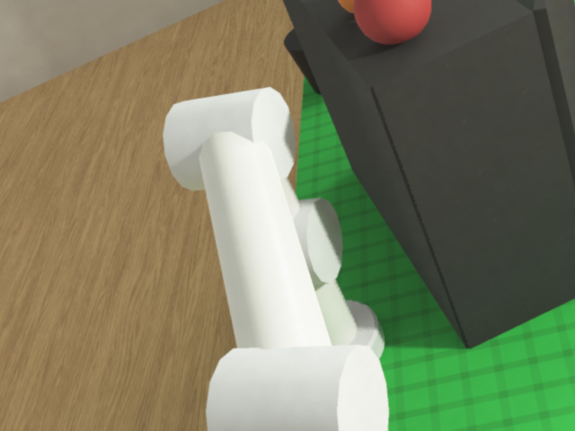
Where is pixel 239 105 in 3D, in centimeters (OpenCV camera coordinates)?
(-5.0, -11.5, 98.3)

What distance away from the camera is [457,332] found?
1.172 metres

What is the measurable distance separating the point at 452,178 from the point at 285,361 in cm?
38.8

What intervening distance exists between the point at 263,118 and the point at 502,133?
258mm

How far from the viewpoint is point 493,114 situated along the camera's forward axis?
98.8cm

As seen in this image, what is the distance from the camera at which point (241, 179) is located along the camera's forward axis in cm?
91.3

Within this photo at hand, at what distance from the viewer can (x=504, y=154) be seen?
1.019m

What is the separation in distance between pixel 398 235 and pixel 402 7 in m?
0.456

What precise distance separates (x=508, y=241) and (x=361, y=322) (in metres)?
0.234

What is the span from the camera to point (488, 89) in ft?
3.184

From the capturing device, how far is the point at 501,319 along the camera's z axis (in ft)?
3.758

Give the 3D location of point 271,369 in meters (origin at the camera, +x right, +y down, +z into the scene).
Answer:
(-0.012, 0.117, 0.709)

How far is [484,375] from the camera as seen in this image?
111.8 centimetres

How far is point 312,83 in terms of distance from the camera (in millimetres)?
1777

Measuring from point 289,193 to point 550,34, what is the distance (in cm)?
33.2

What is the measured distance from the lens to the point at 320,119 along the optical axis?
1.718m

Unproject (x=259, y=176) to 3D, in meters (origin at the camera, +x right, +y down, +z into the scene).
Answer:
(-0.028, -0.038, 0.918)
